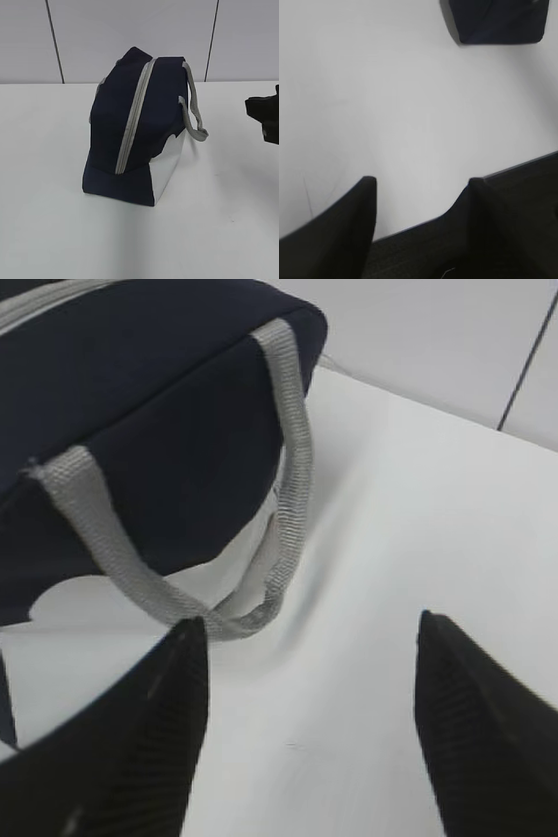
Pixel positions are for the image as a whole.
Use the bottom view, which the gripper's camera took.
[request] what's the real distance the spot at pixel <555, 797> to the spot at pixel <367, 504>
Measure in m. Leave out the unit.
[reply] 0.390
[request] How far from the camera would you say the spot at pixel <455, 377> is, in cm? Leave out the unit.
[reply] 49.7
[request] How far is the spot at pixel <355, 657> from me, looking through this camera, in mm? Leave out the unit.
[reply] 364
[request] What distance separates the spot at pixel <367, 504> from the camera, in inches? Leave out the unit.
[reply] 17.4
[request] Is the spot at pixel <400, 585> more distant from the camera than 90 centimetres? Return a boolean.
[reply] False
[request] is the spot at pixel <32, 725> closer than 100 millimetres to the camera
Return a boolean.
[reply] False
